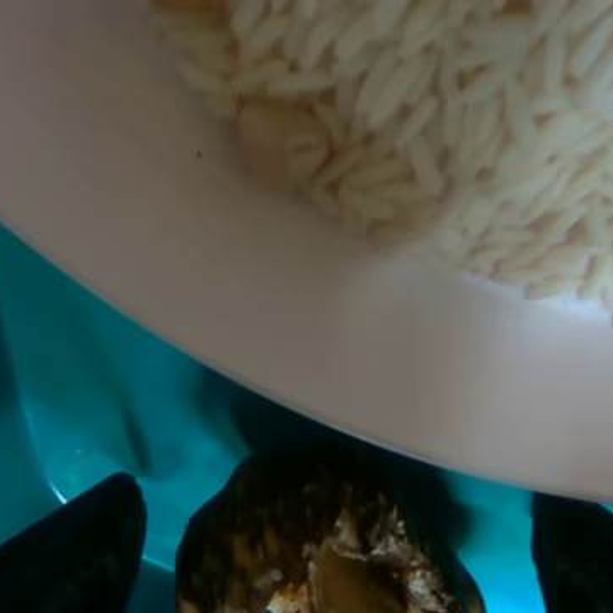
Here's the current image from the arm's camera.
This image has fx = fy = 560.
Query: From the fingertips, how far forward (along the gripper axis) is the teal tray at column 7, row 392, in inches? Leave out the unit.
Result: 0.2
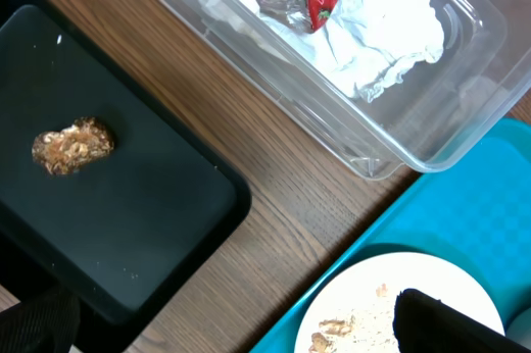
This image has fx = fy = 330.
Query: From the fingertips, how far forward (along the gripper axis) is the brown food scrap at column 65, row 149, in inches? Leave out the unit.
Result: 7.3
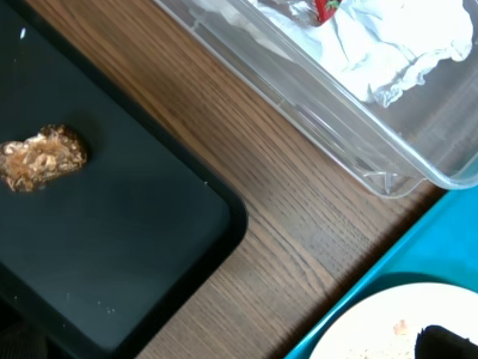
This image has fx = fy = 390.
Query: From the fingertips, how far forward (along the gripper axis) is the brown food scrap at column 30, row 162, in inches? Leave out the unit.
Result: 7.3
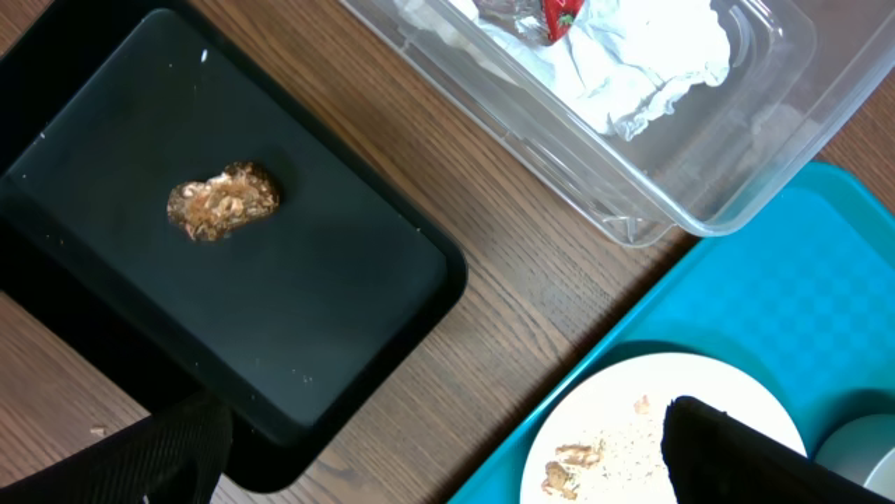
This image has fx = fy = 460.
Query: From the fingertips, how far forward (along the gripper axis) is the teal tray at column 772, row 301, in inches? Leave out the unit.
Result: 7.6
